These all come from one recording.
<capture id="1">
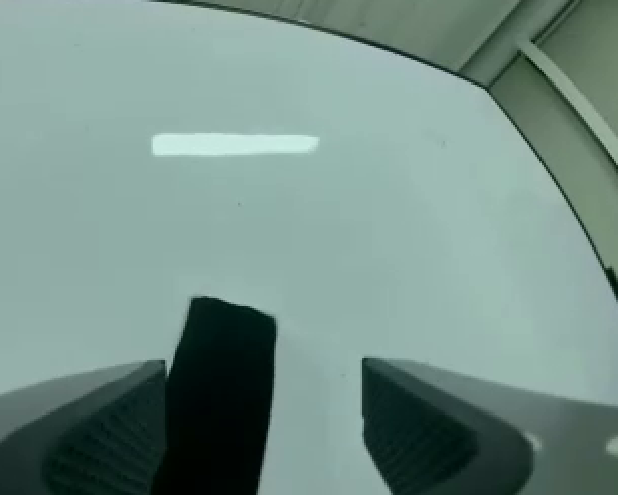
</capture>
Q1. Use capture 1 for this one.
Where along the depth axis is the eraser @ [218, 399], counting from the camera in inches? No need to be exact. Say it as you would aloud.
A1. Six inches.

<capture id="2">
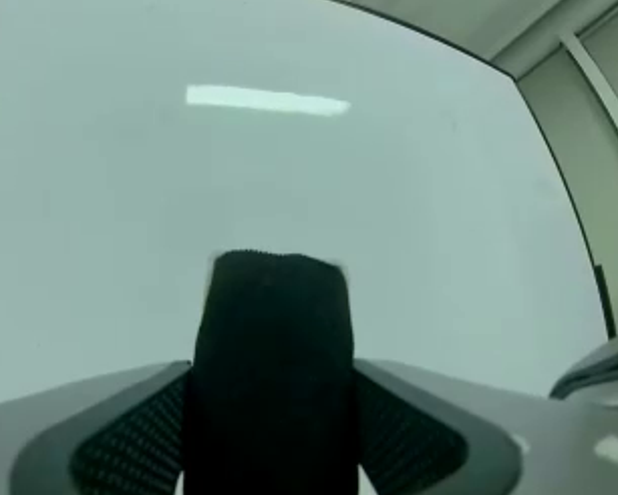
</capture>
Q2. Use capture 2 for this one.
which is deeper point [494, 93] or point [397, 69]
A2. Point [494, 93].

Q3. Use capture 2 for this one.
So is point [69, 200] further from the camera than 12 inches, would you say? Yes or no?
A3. No.

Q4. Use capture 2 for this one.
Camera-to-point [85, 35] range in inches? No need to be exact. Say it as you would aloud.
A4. Nine inches.

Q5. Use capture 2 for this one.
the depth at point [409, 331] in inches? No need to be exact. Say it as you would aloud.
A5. Twelve inches.

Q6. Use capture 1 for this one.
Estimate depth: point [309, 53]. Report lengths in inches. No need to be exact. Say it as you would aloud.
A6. Fourteen inches.

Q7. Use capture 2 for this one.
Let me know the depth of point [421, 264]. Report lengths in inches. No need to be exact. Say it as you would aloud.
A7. Thirteen inches.

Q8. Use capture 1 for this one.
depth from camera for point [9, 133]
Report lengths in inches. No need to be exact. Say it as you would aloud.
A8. Six inches.

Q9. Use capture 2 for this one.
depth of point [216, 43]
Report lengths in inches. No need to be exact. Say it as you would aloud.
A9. Eleven inches.

